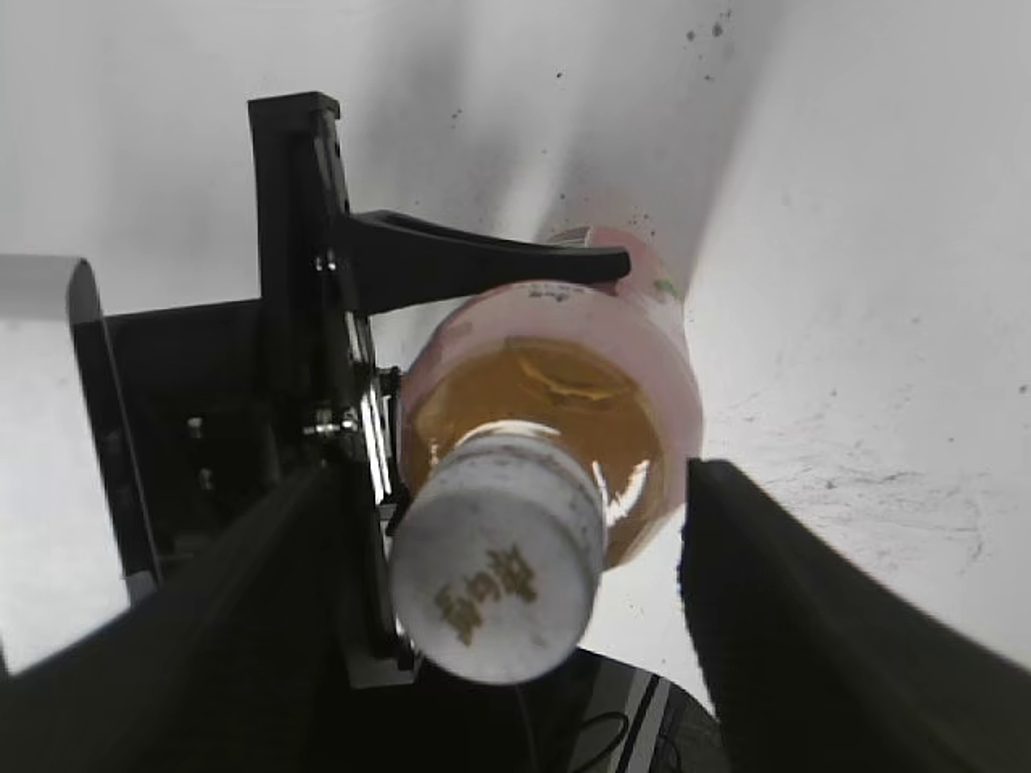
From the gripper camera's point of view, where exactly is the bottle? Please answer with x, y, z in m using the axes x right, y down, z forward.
(0.006, 0.008, 0.131)
